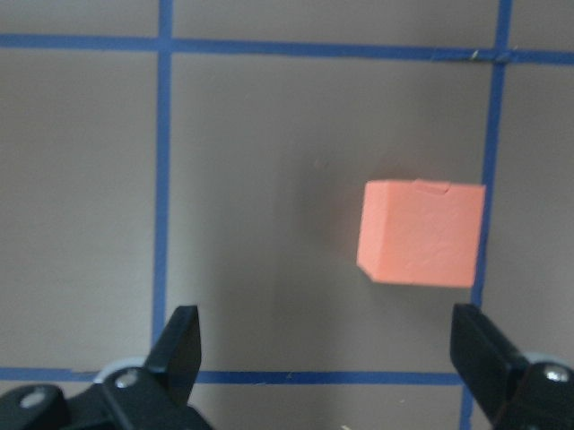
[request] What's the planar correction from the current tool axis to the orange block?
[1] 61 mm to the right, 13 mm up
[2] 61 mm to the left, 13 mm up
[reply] [1]
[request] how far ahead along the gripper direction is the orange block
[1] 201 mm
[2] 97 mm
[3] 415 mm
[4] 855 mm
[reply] [2]
